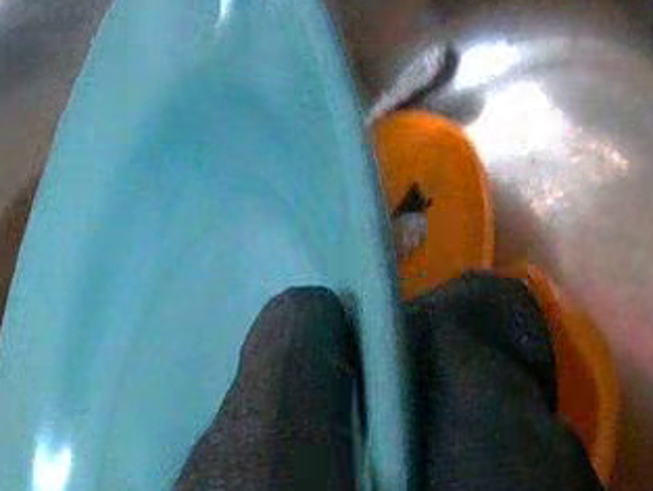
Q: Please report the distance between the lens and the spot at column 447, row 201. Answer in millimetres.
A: approx. 321mm
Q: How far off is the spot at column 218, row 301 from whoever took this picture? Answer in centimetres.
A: approx. 17.5cm
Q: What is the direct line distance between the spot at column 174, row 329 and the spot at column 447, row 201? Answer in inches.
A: approx. 6.2in
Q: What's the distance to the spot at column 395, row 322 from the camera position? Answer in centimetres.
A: approx. 7.6cm
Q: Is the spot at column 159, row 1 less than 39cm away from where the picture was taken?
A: yep
